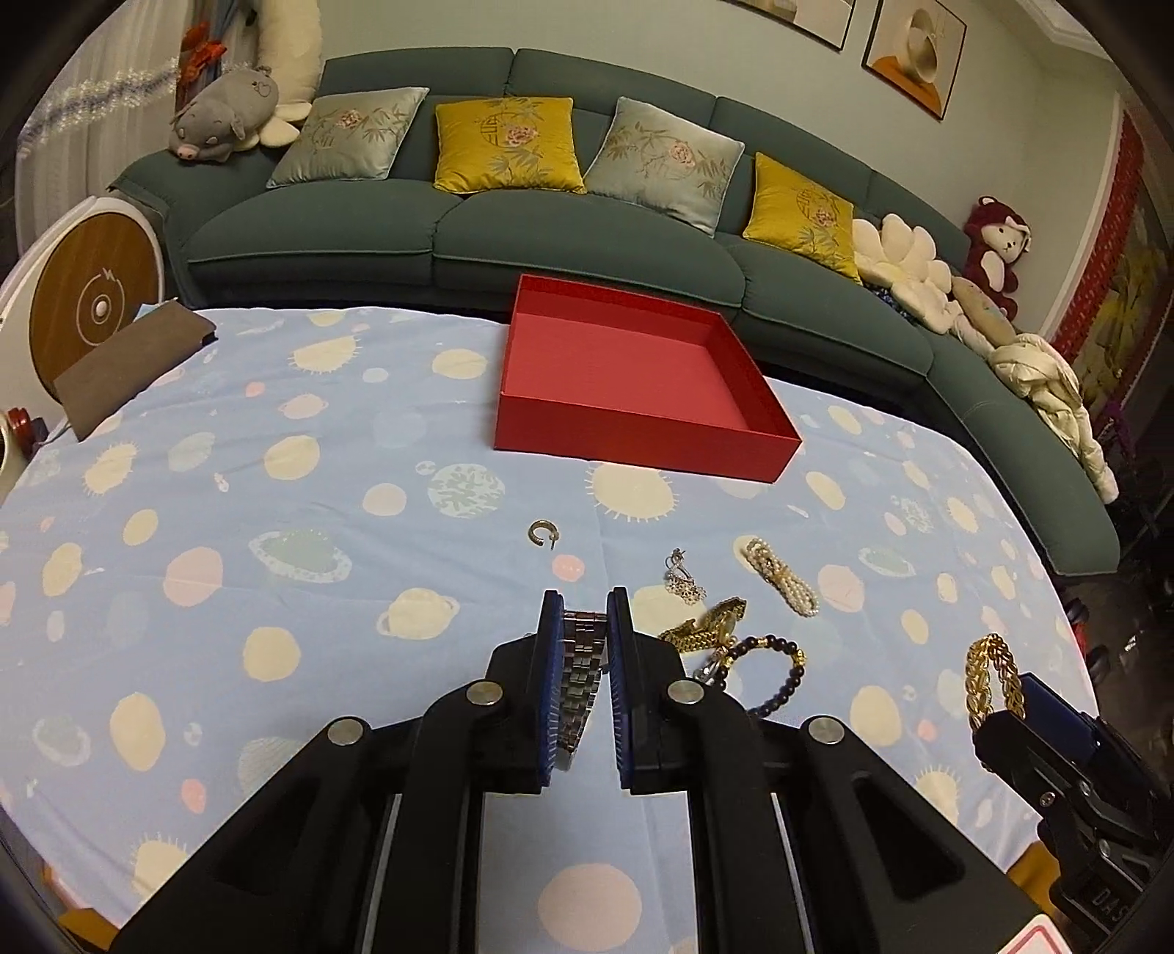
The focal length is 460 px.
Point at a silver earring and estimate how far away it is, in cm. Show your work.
Pixel: (682, 579)
Edges: (667, 556), (694, 605)
Size in pixels = √((694 - 667)² + (605 - 556)²) = 56 px
Actual size ≈ 3.7 cm
Distance = focal length × actual size / size in pixels = 460 × 3.7 / 56 = 30.4 cm
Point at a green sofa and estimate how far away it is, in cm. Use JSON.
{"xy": [558, 243], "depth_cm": 85.5}
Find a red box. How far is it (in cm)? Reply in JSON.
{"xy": [637, 433], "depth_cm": 32.4}
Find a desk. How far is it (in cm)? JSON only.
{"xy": [221, 514], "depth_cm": 23.0}
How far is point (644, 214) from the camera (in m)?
1.035
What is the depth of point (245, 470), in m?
0.259
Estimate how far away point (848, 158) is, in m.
1.188
